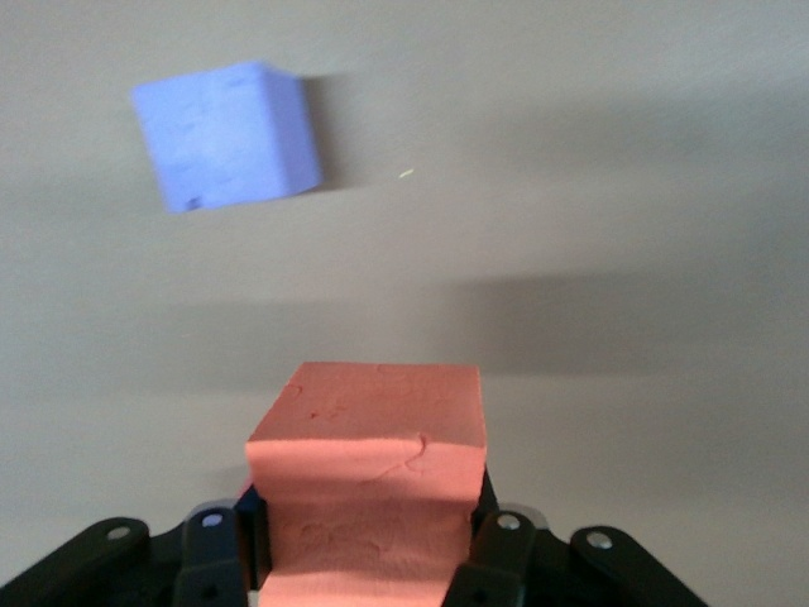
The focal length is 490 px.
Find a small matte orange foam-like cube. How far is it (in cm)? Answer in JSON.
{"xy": [367, 454], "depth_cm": 12.4}
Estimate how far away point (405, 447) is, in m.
0.123
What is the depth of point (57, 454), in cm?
37.7
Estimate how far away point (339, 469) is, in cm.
12.5
